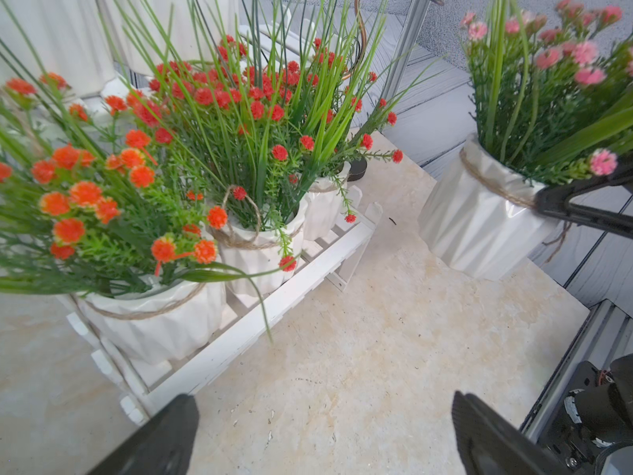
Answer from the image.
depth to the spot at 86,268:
12.5 cm
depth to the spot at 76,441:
25.8 cm
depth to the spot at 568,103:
16.0 cm
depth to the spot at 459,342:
42.4 cm
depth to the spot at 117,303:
14.8 cm
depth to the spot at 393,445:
31.5 cm
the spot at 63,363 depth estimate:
29.6 cm
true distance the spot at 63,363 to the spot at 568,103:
50.3 cm
